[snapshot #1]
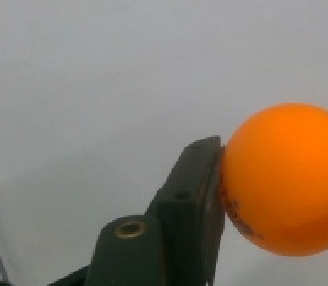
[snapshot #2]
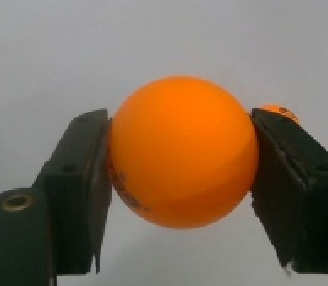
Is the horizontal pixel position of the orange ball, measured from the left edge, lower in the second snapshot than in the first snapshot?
yes
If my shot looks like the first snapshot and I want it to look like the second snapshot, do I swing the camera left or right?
right
